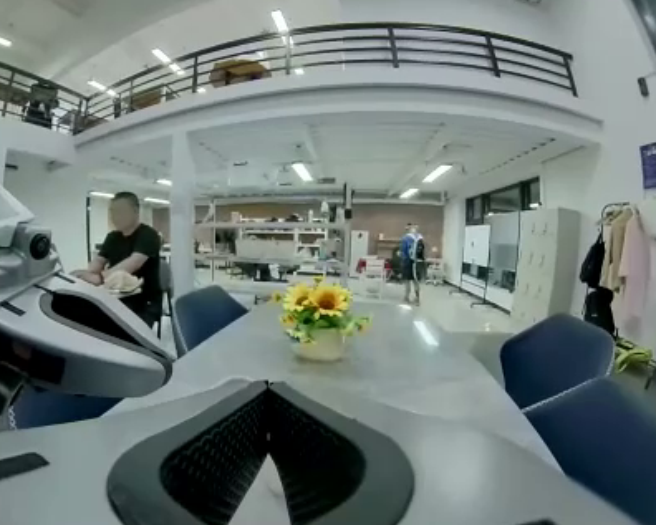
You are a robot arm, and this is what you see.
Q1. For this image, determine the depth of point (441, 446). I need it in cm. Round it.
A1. 30 cm, roughly.

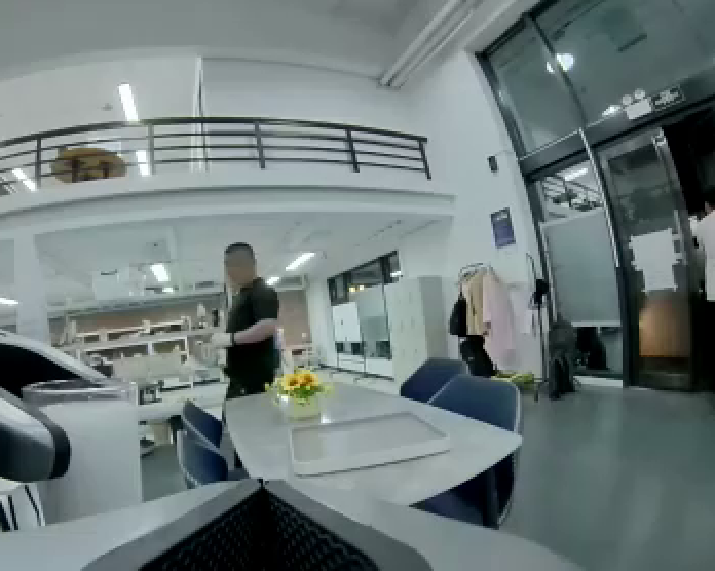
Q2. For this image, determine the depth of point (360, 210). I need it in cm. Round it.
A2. 396 cm, roughly.

